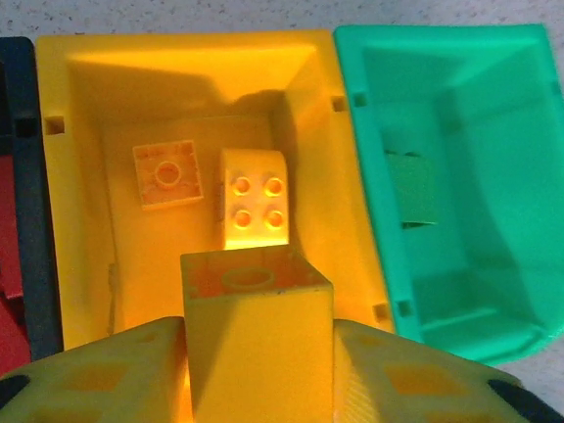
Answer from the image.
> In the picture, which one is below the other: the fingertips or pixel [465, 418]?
In the picture, pixel [465, 418] is below the fingertips.
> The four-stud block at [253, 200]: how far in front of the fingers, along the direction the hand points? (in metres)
Around 0.097 m forward.
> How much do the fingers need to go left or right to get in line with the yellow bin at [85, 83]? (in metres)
Maybe 0.071 m to the left.
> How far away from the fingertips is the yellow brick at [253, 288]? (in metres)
approx 0.019 m
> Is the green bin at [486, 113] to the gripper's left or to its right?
Right, I think.
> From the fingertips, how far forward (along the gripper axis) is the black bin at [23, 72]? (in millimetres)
Looks like 73 mm.
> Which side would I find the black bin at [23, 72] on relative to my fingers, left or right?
I'd say left.
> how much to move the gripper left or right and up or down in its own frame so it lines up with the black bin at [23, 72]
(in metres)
Shift 0.084 m to the left and 0.052 m up.
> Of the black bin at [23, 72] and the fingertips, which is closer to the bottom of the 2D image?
The fingertips are closer to the bottom edge than the black bin at [23, 72].
